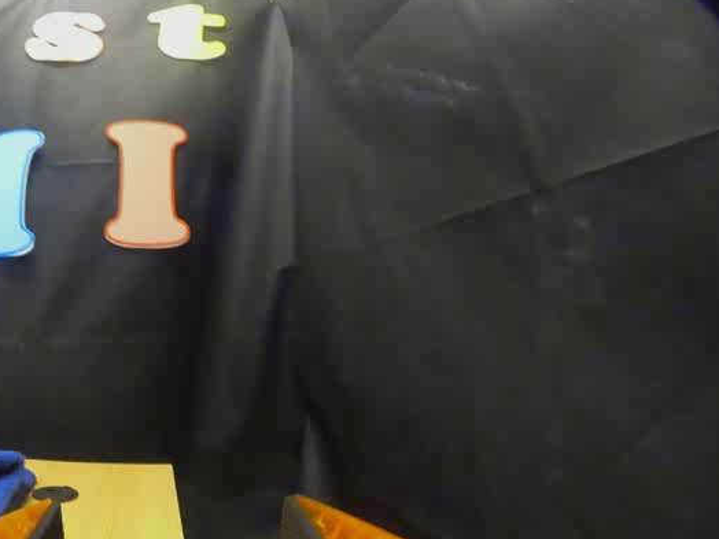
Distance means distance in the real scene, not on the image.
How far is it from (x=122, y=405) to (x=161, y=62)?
70.1cm

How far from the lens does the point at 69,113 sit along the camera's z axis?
0.605 meters

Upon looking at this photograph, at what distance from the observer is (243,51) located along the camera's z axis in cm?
77.0

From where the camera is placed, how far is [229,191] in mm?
702

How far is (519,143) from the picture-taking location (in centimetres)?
55.4

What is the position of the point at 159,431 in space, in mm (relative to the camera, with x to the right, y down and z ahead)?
(-290, 283, 588)

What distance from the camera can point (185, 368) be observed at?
2.067 feet

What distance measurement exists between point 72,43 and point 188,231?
497 mm

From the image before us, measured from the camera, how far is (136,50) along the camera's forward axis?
68.4 centimetres

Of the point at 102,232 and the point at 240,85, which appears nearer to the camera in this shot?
the point at 102,232

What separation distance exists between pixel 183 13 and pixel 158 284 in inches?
25.74

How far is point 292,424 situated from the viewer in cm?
68.9

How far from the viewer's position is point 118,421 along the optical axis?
555mm

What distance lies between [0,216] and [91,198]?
150 millimetres

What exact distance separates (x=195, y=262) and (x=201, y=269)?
0.60 inches

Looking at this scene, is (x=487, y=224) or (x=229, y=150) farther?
(x=229, y=150)

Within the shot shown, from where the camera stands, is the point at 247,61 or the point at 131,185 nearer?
the point at 131,185

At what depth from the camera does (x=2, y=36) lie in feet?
1.863

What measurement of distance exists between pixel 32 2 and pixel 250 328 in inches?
35.32

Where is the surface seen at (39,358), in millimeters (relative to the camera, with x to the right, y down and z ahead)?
(-452, 143, 512)

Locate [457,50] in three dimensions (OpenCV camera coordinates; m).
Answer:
(0.167, -0.336, 0.539)
